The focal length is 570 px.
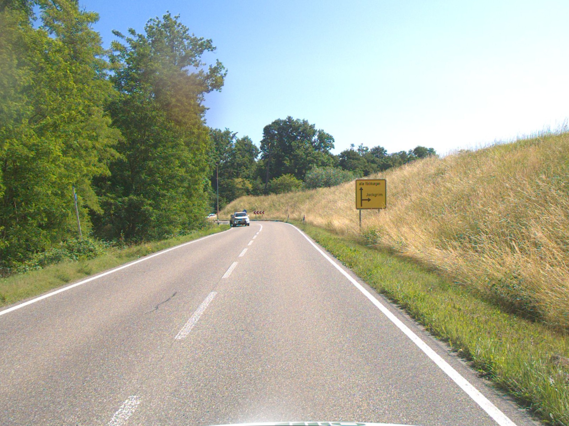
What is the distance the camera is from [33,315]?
831cm

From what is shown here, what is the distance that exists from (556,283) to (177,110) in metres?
33.9

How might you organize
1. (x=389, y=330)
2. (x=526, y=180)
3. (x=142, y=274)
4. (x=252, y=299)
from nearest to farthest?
(x=389, y=330) → (x=252, y=299) → (x=142, y=274) → (x=526, y=180)

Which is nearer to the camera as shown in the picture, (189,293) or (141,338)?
(141,338)

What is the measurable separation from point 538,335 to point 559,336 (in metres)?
0.77

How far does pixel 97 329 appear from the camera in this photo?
718cm

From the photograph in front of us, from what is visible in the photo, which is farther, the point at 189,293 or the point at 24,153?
the point at 24,153

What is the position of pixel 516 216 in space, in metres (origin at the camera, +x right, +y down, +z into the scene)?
(5.34, 0.07, 13.17)

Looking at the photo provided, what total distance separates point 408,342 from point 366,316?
61.2 inches

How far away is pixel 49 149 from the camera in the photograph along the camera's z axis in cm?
1751

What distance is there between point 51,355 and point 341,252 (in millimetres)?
13334

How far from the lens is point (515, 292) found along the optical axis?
9268mm

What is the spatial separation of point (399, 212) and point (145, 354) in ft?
59.0

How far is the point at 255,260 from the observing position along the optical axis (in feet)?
56.7

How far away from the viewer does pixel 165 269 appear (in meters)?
14.2

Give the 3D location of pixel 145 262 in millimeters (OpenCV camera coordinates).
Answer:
(-3913, 1343, 16258)

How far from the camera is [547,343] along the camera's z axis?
19.8 feet

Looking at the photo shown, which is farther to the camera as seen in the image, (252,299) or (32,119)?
(32,119)

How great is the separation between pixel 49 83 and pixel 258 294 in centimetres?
1314

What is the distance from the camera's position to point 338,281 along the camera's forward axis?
40.1 ft

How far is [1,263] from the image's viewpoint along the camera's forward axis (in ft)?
60.6

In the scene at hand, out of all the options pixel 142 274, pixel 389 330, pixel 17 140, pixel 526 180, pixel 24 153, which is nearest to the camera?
pixel 389 330

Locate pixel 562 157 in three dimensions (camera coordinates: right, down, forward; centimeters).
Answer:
(818, -156, 1684)
